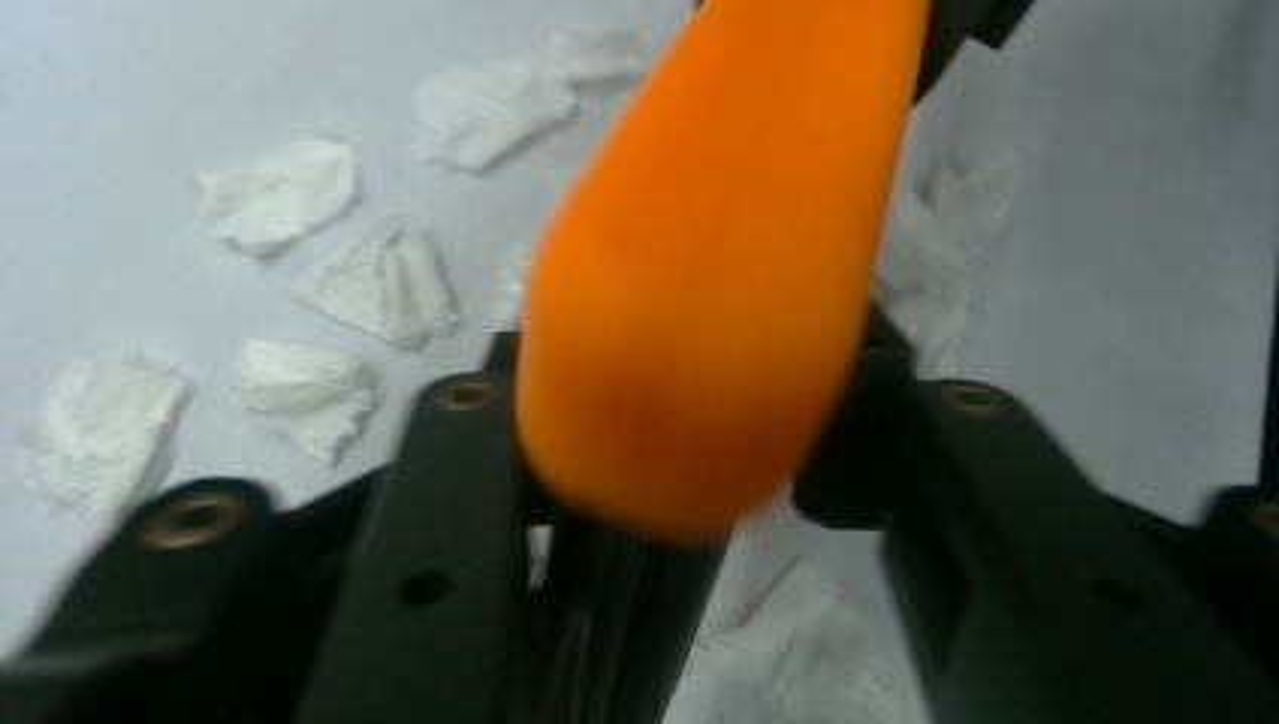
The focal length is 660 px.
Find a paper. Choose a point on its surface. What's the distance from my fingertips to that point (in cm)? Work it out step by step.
Where the fingertips would meet: pixel (668, 334), depth ≈ 10.8 cm
Paper: pixel (95, 438), depth ≈ 21.0 cm
Forward = object depth - fingertip depth = 21.0 - 10.8 = 10.2 cm
Right of the fingertips ≈ -18.1 cm
Down from the fingertips ≈ 2.9 cm
Total distance = √(forward² + right² + down²) = √(10.2² + (-18.1)² + 2.9²) = 21.0 cm
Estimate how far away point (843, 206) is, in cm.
7.3
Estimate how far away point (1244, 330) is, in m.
0.17
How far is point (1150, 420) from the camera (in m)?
0.17
